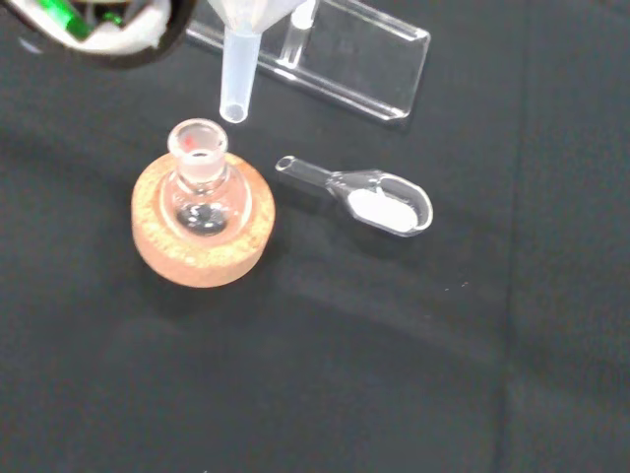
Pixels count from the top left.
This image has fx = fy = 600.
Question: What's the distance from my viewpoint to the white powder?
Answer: 39.3 cm.

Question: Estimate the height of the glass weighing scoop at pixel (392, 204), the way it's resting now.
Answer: 2.5 cm.

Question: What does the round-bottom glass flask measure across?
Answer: 4.7 cm.

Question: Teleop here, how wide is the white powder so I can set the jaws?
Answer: 1.9 cm.

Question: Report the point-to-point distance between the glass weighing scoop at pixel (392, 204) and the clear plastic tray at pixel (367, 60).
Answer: 13.5 cm.

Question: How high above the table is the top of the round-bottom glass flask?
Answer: 8.9 cm.

